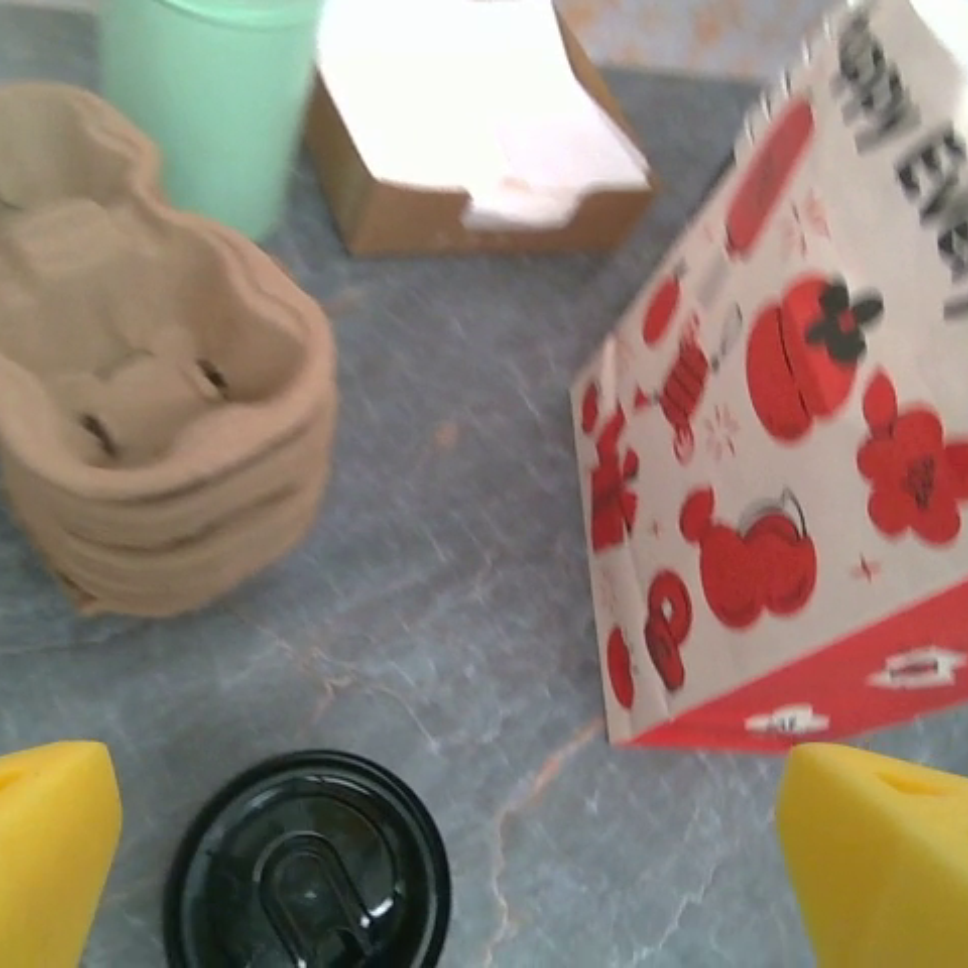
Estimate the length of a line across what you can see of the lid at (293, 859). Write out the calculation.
Actual span: about 9.1 cm
Endpoints: (174, 859), (444, 859)
Span in pixels = 444 - 174 = 270 px
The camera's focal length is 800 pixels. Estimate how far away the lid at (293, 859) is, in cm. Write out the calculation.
Depth = focal length * actual span / span in pixels = 800 * 9.1 / 270 = 27.0 cm
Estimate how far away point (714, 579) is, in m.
0.311
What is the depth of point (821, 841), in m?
0.085
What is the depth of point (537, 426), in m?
0.460
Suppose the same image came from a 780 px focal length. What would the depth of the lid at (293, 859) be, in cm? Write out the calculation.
Depth = focal length * actual span / span in pixels = 780 * 9.1 / 270 = 26.3 cm
